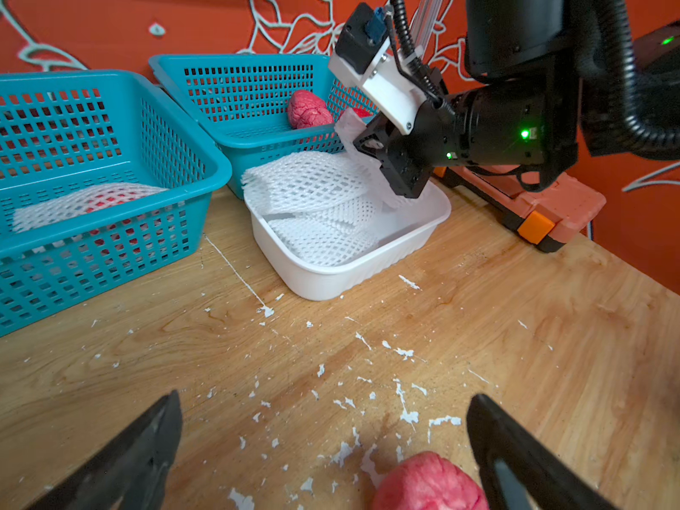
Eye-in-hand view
the teal basket seen at 20,139 left or right of hand	Left
sensor-to-teal basket seen at 20,139 distance	0.324 m
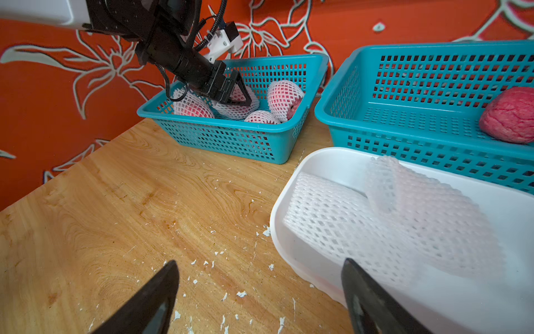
the shallow white plastic tray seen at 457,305 left or right of hand	Right
sensor-to-shallow white plastic tray distance	0.178 m
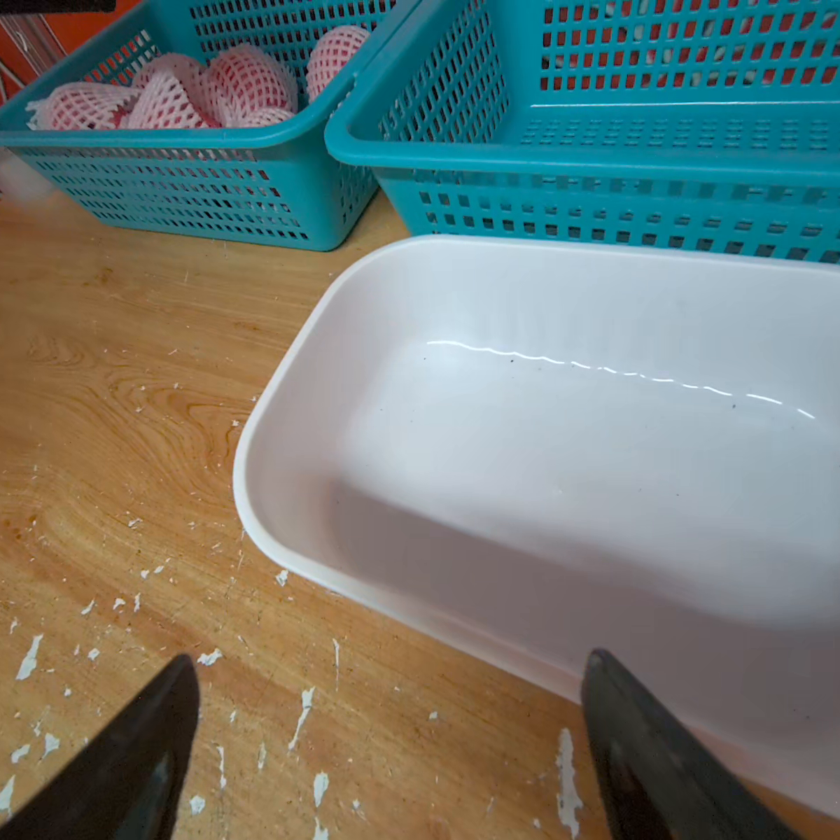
the white tray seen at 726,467 left or right of hand	Right
sensor-to-white tray distance	0.205 m
